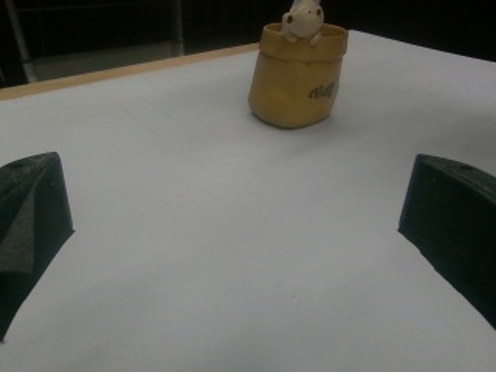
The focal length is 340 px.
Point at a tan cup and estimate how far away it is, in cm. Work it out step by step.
Location: (295, 84)
Endpoints: (286, 127), (304, 39)
Size in pixels = sqrt((304 - 286)**2 + (127 - 39)**2) = 90 px
Physical size ~ 7.3 cm
Depth = focal length * physical size / size in pixels = 340 * 7.3 / 90 = 27.6 cm
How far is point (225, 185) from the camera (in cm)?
23.3
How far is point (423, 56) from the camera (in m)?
0.519
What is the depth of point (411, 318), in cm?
15.2
